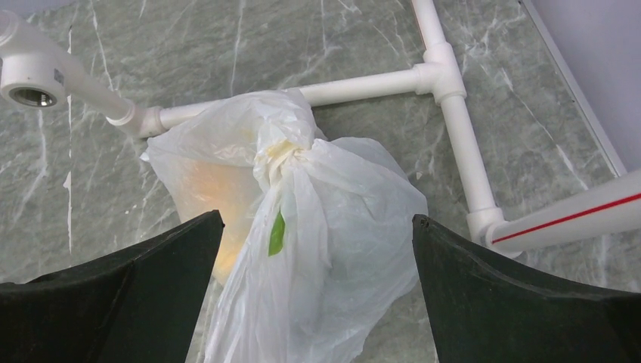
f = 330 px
[request] Give me the depth of the bag at (355, 190).
[reply] 20.8cm
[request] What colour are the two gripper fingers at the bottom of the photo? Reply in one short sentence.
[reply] The gripper fingers are black.
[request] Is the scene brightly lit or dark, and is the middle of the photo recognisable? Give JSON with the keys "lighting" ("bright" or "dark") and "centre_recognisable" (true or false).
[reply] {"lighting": "bright", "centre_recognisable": true}
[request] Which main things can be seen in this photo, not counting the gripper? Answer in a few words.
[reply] Knotted plastic bag, pipes, marbled surface
[request] Need depth of the pipe at (363, 85) from the camera.
[reply] 37.2cm
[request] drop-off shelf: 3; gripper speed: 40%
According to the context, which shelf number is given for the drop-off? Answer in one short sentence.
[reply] The drop-off shelf is number 3.
[request] Tell me the distance from the camera to the spot at pixel (197, 343).
[reply] 32.8cm
